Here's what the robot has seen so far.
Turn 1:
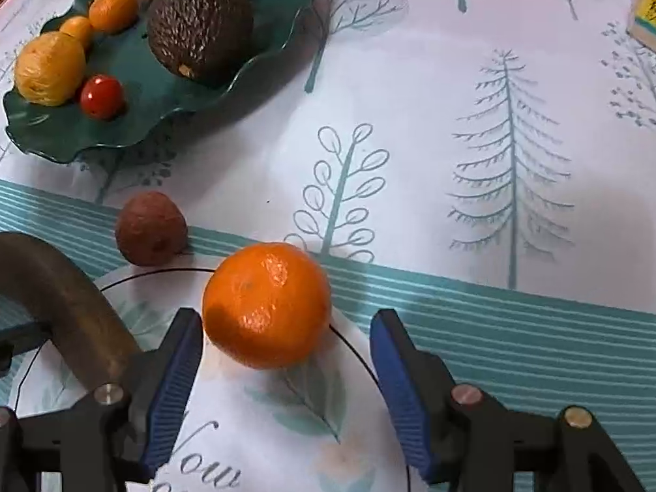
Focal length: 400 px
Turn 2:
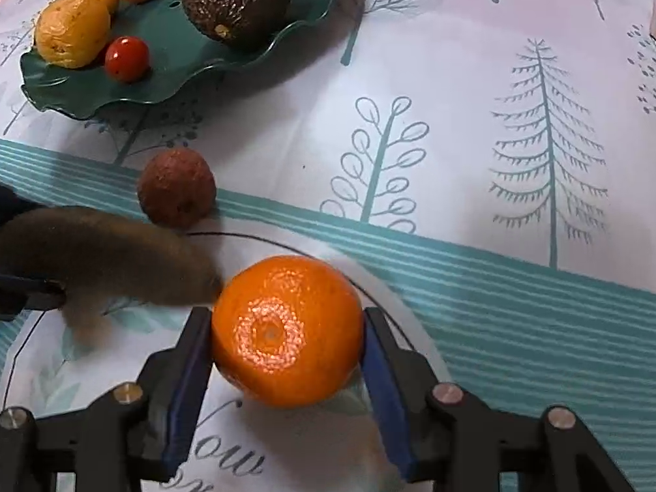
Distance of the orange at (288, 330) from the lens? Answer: I'd estimate 100mm.
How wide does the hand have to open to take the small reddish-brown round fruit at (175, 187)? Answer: Just about 32mm.
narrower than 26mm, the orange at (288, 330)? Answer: No.
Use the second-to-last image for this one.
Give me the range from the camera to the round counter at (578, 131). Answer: Depth: 163mm.
